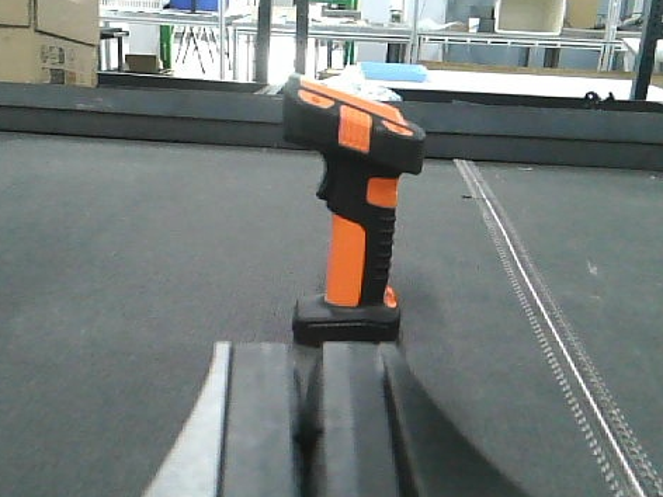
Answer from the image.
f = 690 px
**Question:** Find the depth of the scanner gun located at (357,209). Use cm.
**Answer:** about 46.7 centimetres

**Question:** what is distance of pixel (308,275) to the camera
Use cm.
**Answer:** about 61.6 centimetres

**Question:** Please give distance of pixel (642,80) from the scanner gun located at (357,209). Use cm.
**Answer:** about 187.7 centimetres

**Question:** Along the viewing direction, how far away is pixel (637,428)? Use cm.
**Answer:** about 42.6 centimetres

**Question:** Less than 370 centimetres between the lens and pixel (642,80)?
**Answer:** yes

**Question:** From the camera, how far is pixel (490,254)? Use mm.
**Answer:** about 688 millimetres

